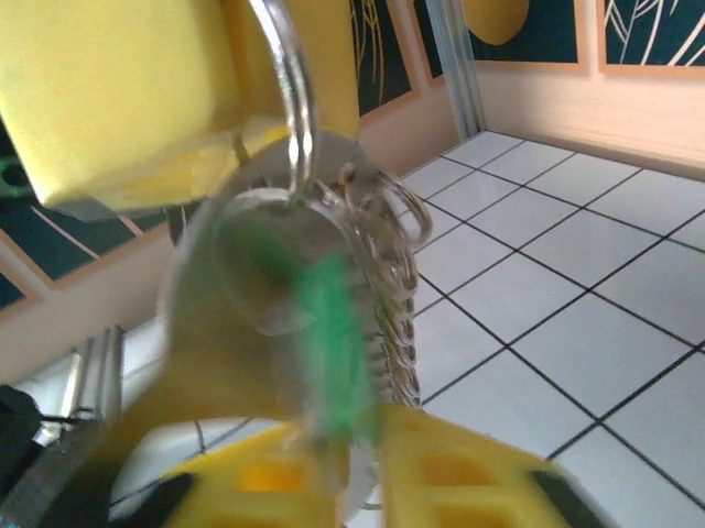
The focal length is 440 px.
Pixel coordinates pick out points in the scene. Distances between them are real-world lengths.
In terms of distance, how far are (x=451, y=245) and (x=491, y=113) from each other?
0.355 m

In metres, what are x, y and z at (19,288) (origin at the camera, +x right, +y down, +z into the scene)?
(-0.492, 0.030, 0.637)

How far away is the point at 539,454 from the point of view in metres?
0.317

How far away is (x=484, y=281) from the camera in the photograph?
1.576ft

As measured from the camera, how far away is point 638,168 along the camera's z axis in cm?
53.1

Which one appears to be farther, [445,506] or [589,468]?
[589,468]

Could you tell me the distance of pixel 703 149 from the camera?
481 millimetres

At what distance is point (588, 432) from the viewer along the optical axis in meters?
0.316

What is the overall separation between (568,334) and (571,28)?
407mm

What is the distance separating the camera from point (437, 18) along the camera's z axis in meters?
0.711

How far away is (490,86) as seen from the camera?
2.423 feet

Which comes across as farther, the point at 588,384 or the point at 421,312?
the point at 421,312

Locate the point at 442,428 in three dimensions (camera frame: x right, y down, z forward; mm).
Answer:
(16, 28, 77)

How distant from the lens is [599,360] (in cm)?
35.7

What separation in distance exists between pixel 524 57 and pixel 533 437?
0.553m

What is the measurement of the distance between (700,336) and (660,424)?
0.090 m

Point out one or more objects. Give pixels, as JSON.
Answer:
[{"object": "key", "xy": [325, 330]}]

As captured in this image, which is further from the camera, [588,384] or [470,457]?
[588,384]
